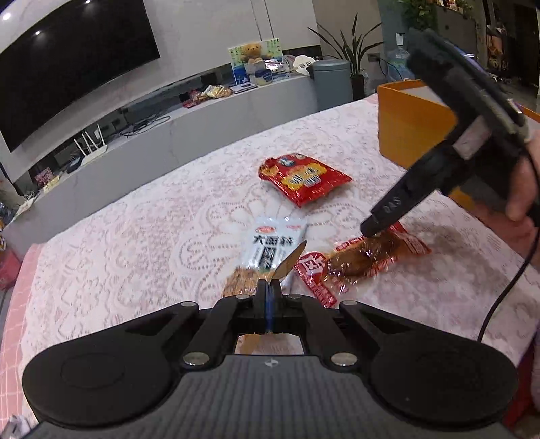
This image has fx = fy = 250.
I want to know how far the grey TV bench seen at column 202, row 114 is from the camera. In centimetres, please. Around 133.2 centimetres.
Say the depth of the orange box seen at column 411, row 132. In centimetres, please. Around 28.7 centimetres.
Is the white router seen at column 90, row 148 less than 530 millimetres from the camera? No.
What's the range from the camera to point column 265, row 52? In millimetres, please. Around 1437 millimetres.
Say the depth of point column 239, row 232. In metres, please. Around 0.306 metres.
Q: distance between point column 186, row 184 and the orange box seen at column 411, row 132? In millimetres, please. Around 374 millimetres.
